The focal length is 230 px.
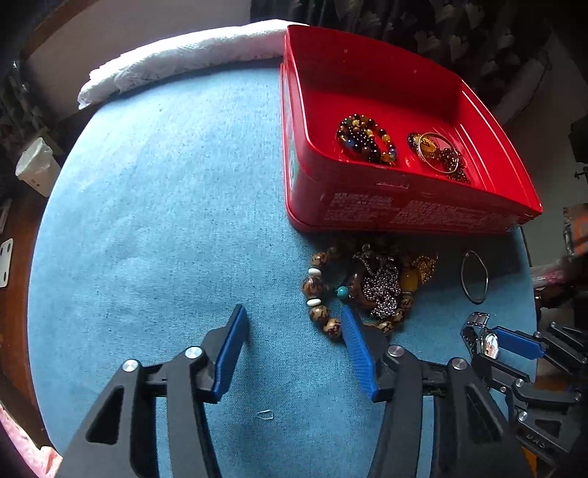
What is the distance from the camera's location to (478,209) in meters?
0.111

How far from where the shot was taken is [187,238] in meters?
0.130

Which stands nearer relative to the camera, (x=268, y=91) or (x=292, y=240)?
(x=292, y=240)

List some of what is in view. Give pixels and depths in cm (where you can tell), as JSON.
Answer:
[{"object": "beaded bracelet", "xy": [367, 138]}, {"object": "blue cloth", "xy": [165, 202], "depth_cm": 13.7}, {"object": "white bin", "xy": [37, 165]}, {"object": "tiny wire clip", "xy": [265, 413]}, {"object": "rolled white towel", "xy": [183, 59]}]

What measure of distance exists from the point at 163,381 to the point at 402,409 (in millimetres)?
80

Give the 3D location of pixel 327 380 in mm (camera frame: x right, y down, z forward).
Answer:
(19, 75, 113)

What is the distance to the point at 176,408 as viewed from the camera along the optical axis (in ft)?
0.153

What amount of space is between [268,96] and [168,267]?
0.600 feet

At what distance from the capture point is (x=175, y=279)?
121mm

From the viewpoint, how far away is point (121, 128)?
0.157 m

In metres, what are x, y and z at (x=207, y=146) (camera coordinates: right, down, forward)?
(-0.069, -0.083, 0.156)

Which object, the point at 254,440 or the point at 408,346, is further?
the point at 408,346

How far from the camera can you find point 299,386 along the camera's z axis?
0.363 feet

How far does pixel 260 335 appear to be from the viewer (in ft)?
0.389

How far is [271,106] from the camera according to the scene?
18.0 centimetres

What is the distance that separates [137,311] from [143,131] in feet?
0.541

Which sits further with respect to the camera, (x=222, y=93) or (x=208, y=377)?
(x=222, y=93)

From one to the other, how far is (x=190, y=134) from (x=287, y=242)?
0.127 m
